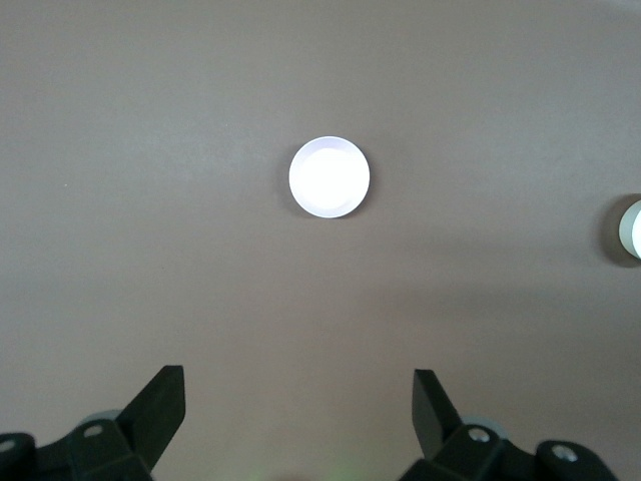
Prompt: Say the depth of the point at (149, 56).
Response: Roughly 60.1 cm.

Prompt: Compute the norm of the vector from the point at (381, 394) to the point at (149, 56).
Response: Roughly 66.7 cm.

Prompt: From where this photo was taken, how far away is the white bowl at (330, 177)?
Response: Roughly 61.8 cm.

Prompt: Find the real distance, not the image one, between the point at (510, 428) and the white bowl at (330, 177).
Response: Roughly 53.0 cm.

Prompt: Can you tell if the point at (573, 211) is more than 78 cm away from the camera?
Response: No.

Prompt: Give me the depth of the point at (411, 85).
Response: Roughly 59.8 cm.

